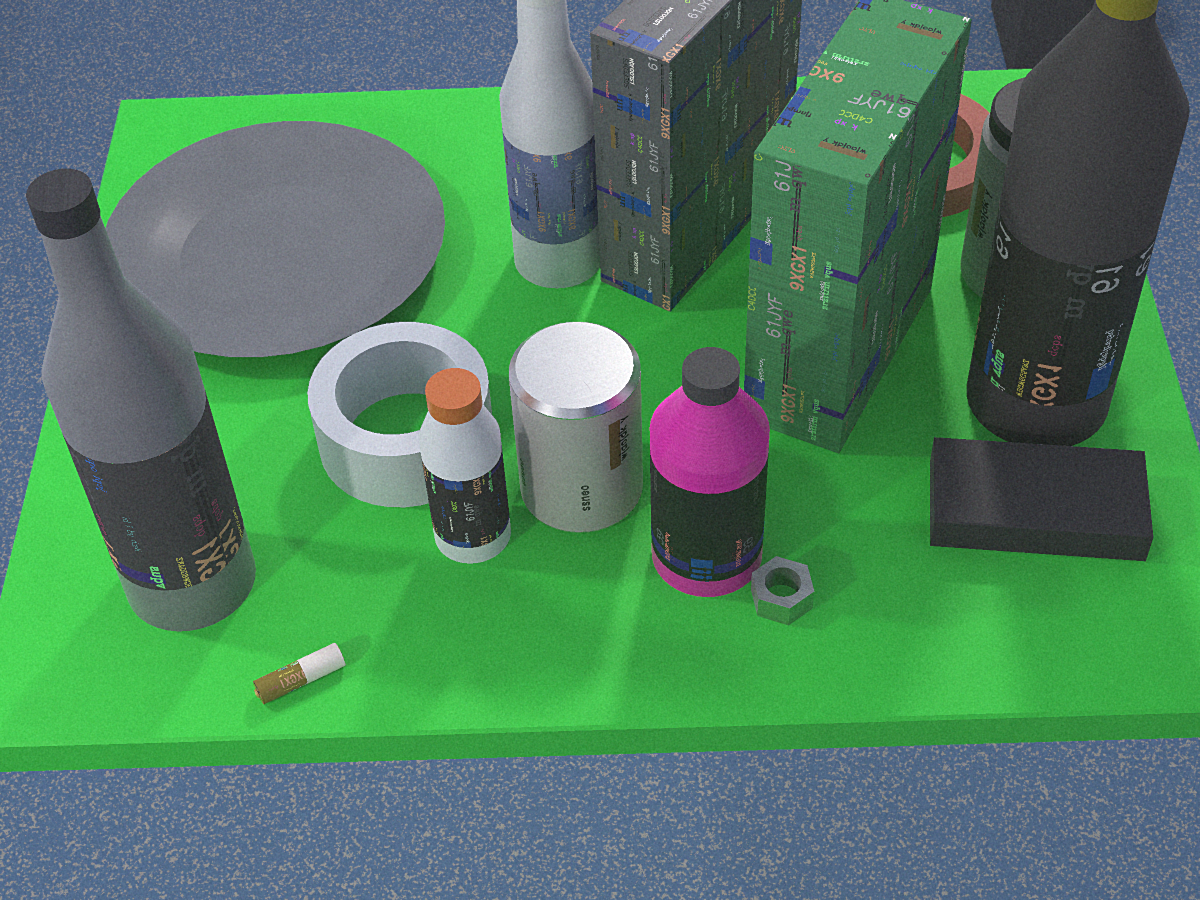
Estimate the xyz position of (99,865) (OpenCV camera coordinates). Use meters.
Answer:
(-0.519, 0.431, 1.894)

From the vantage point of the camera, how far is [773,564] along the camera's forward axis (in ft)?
3.421

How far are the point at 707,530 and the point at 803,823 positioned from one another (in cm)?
97.4

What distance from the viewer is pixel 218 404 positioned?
115.9cm

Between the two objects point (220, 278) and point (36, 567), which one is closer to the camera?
point (36, 567)

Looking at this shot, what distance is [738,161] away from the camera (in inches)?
46.90

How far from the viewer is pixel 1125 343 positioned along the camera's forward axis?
1071 millimetres

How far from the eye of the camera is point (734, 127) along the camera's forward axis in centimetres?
116.2

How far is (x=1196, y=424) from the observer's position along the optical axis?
7.331 feet

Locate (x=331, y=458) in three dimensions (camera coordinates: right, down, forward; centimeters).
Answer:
(-16.0, 0.5, 109.2)

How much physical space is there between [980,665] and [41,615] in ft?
1.759

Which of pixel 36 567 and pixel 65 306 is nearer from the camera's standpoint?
pixel 65 306

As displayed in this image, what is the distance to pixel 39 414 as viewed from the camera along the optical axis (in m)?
2.305

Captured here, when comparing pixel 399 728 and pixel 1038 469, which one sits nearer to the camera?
pixel 399 728

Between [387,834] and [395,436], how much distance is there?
935mm

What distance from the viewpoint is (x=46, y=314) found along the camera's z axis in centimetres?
242.0

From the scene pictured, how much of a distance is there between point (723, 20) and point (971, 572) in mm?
355
